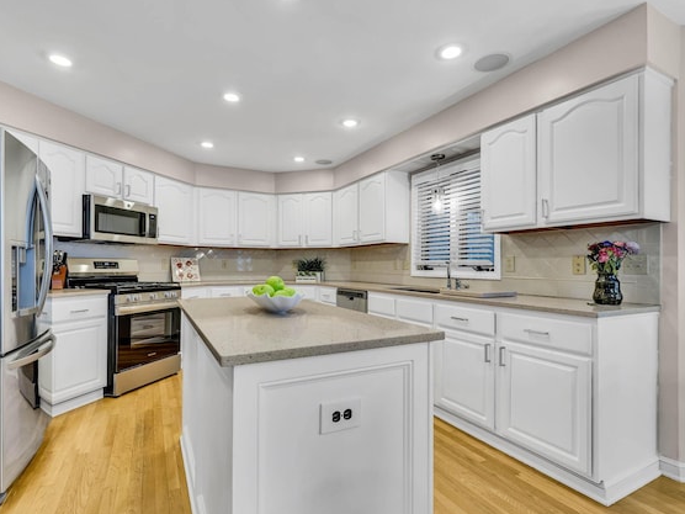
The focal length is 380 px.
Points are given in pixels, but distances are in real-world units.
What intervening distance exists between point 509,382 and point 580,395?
1.33ft

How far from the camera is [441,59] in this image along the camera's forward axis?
2.39 meters

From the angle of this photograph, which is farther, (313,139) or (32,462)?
(313,139)

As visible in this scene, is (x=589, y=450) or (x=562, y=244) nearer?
(x=589, y=450)

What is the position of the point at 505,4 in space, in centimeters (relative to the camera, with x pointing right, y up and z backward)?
(81, 126, -190)

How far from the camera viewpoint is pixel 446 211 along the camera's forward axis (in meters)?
3.61

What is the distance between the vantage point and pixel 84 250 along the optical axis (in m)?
3.56

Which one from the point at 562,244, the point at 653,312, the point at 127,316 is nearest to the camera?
the point at 653,312

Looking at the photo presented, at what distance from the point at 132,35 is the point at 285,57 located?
873 mm

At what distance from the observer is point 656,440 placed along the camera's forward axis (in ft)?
6.76

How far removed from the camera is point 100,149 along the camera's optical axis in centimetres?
334

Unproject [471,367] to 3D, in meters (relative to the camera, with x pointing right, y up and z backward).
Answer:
(0.84, -0.72, -2.49)

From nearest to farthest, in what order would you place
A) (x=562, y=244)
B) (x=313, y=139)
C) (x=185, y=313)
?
1. (x=185, y=313)
2. (x=562, y=244)
3. (x=313, y=139)

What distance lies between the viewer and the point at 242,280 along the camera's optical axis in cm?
511

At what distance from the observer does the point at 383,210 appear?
398cm

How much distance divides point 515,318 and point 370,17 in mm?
1845

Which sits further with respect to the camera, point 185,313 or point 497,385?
point 497,385

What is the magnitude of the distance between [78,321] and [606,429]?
3535 mm

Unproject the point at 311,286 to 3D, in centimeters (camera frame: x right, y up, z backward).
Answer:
(-39, -36, -461)

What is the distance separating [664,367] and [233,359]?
231 cm

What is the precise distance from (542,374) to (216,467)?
1712mm

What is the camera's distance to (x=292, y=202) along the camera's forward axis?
5063 millimetres

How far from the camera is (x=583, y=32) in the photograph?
2112 mm
